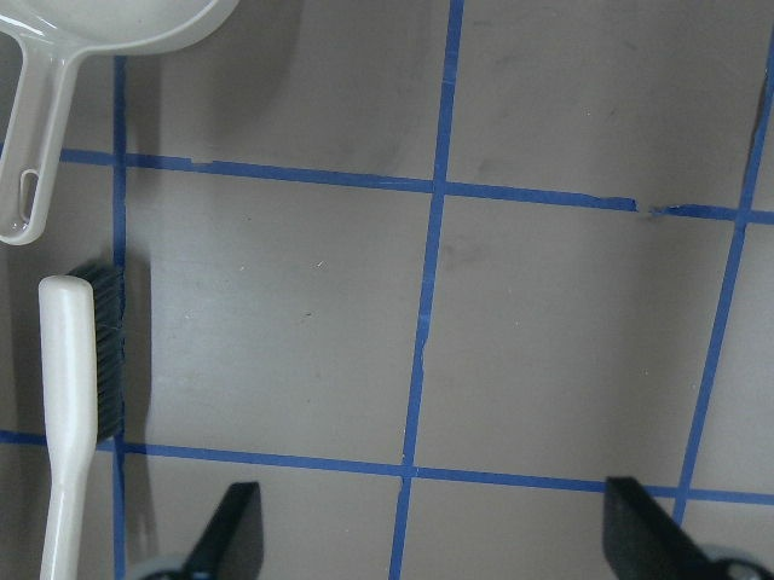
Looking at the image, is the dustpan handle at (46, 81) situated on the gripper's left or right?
left
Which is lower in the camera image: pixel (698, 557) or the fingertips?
pixel (698, 557)
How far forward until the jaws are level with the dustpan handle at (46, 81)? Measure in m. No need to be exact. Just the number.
0.20
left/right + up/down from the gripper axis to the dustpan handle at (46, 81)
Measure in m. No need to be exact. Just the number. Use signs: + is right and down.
-0.23, -0.17
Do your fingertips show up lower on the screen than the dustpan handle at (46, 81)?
yes
